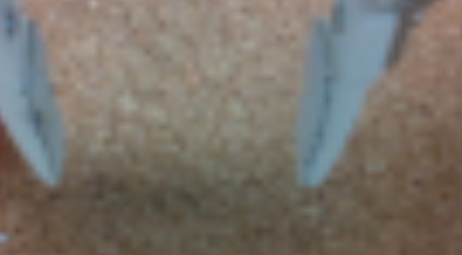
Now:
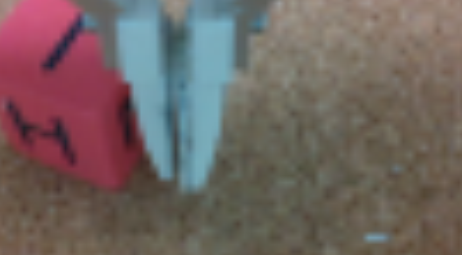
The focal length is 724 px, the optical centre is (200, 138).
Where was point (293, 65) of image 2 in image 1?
out of view
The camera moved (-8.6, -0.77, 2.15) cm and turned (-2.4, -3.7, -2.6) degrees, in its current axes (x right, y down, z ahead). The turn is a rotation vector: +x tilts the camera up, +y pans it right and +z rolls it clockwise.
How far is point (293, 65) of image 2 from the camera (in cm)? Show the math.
In image 1: out of view, so can't triangulate
Estimated depth ≈ 20.8 cm
